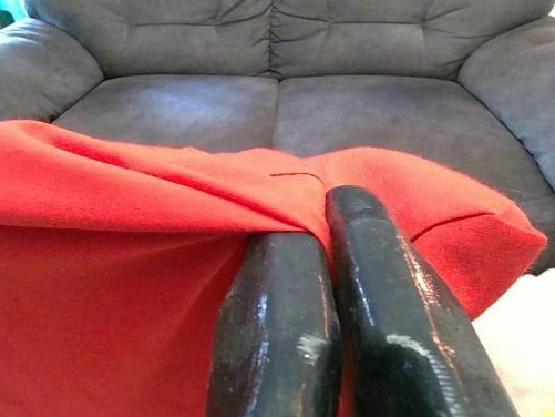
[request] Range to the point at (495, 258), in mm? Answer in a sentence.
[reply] Looking through the camera, the point at (495, 258) is about 97 mm away.
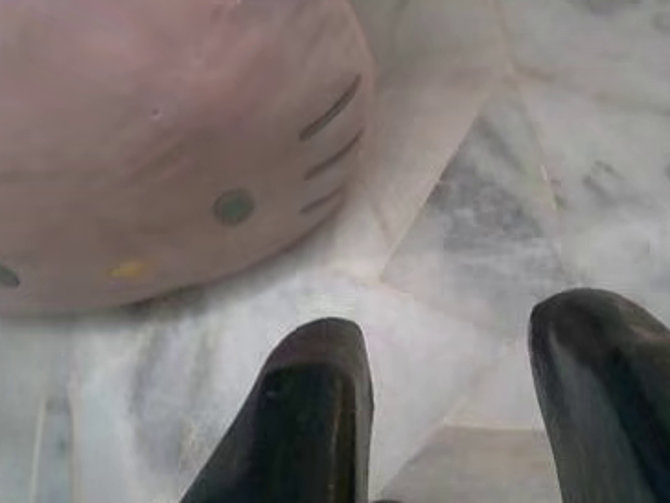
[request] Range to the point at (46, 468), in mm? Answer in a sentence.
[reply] Looking through the camera, the point at (46, 468) is about 670 mm away.
